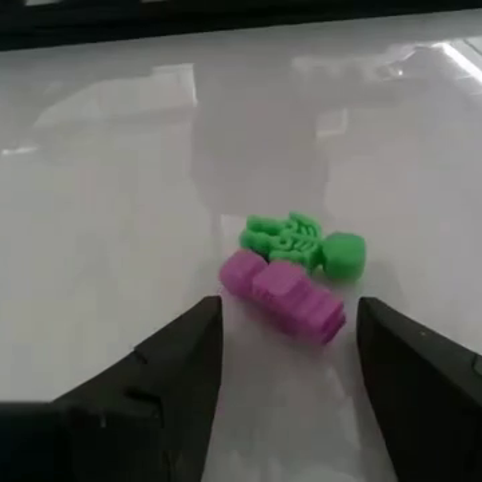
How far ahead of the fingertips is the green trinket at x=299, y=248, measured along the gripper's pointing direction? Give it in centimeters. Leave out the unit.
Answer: 1.9
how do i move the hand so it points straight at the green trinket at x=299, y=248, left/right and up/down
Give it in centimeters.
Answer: right: 0.4 / up: 1.1
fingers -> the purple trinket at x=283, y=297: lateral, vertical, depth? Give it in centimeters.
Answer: left: 0.2 / up: 0.4 / forward: 0.2
